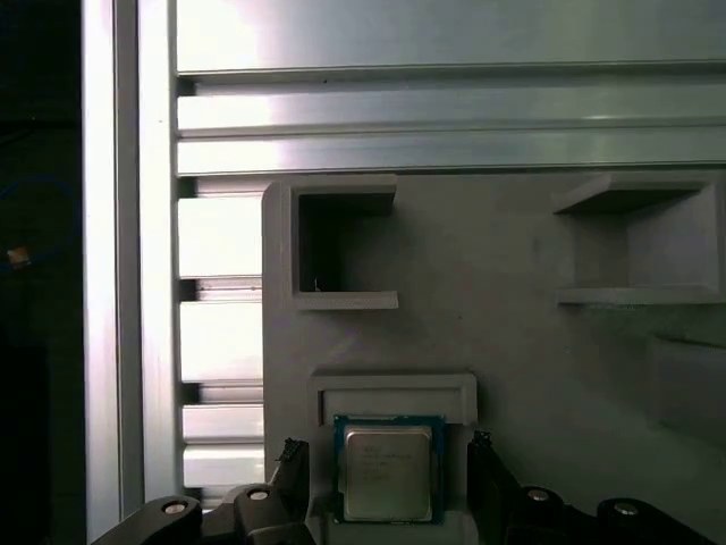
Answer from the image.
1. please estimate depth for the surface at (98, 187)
It's roughly 6.8 in from the lens.
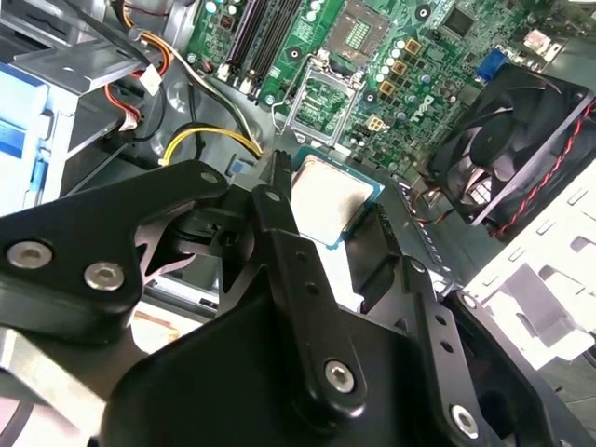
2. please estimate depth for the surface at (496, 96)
It's roughly 10.4 in from the lens.
